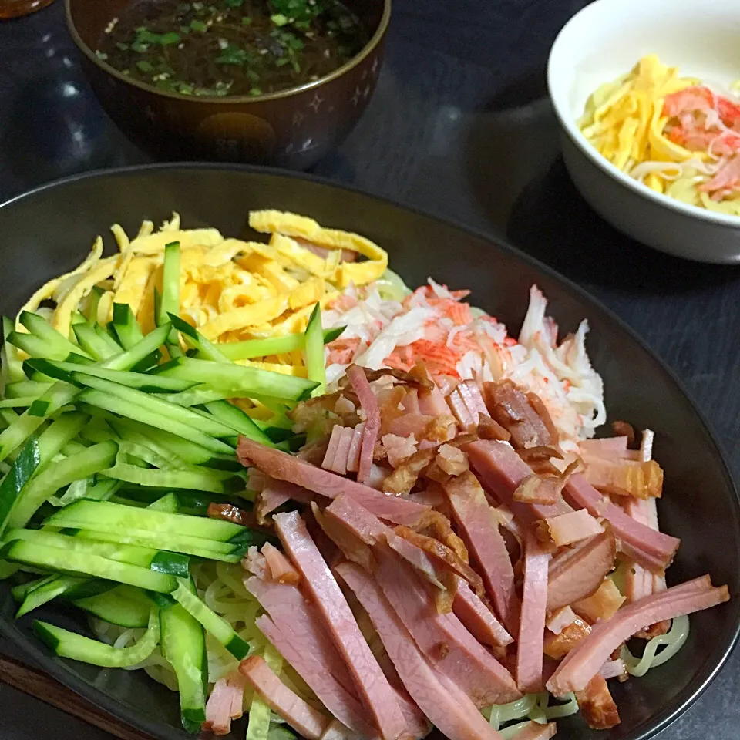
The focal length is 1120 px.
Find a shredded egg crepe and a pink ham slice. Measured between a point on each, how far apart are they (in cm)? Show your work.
Shredded egg crepe: pixel (220, 278), depth ≈ 40.2 cm
Pink ham slice: pixel (426, 616), depth ≈ 32.0 cm
Gap in the image plane ≈ 12.4 cm
Depth gap = 40.2 − 32.0 = 8.2 cm
Distance = √(gap in the image plane² + depth gap²) = √(12.4² + 8.2²) = 14.9 cm
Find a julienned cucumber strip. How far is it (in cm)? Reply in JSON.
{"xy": [142, 521], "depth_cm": 33.1}
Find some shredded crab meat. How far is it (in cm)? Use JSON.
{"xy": [468, 348], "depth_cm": 39.6}
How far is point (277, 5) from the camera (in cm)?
43.0
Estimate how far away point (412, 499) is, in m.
0.331
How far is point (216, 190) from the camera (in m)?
0.408
